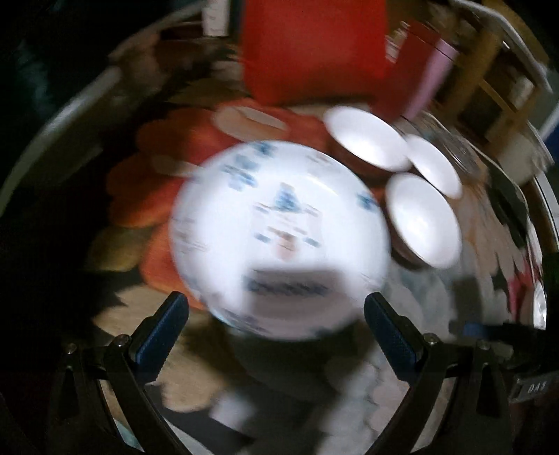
How far does the spot at pixel (309, 205) lie from the point of view of this shot?
approximately 21.9 centimeters

Is it the spot at pixel (393, 98) or the spot at pixel (359, 205) that's closer to the camera?
the spot at pixel (359, 205)

Which is more close to camera, the spot at pixel (354, 347) or the spot at pixel (177, 74)?
the spot at pixel (354, 347)

Can you measure the spot at pixel (354, 347) to the spot at pixel (359, 205)?
approximately 13.9 centimeters

